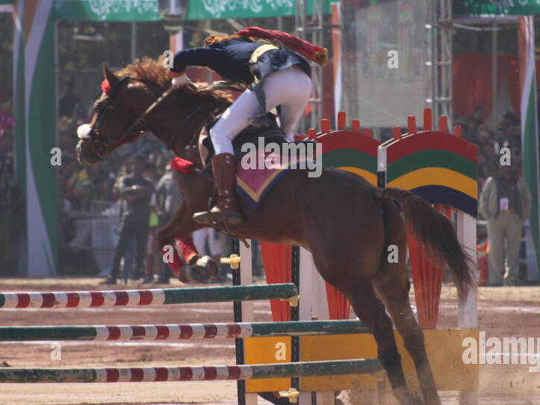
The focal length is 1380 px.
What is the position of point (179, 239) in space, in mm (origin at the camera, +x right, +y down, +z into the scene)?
(-577, 234, 8773)

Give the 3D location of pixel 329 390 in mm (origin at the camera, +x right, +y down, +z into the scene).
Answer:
(399, 1269, 9288)

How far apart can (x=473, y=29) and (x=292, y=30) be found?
5792mm

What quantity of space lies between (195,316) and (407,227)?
9010mm

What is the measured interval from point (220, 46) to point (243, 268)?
156 cm

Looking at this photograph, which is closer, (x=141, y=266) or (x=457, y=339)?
(x=457, y=339)

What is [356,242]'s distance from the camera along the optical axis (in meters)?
8.25

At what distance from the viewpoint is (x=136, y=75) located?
364 inches

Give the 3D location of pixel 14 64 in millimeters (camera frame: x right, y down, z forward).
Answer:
(-4239, -2300, 22848)

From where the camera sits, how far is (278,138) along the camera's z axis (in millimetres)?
8489

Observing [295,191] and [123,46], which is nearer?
[295,191]

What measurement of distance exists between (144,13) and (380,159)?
15.1 metres

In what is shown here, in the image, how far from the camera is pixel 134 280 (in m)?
21.1

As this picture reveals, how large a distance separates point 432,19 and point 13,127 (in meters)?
8.02

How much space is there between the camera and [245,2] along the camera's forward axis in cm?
2350

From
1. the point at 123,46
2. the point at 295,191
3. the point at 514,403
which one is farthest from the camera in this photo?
the point at 123,46

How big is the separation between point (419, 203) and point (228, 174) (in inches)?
47.3

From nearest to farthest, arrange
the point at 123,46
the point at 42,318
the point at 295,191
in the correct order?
the point at 295,191 → the point at 42,318 → the point at 123,46

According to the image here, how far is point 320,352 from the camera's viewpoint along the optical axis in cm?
933

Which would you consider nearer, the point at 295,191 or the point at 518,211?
the point at 295,191

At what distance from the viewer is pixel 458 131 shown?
18.0m

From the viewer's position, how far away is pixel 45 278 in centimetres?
2248

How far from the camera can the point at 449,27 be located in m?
20.4
